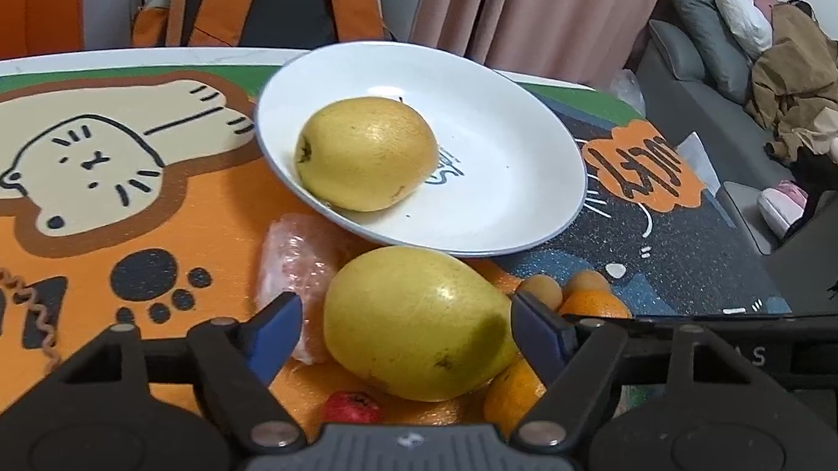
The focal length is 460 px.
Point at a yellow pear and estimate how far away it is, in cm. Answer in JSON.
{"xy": [411, 320], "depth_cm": 15.9}
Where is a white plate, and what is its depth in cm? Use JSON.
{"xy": [507, 185], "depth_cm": 30.4}
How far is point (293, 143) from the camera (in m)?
0.254
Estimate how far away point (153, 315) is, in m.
0.186
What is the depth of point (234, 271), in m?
0.217
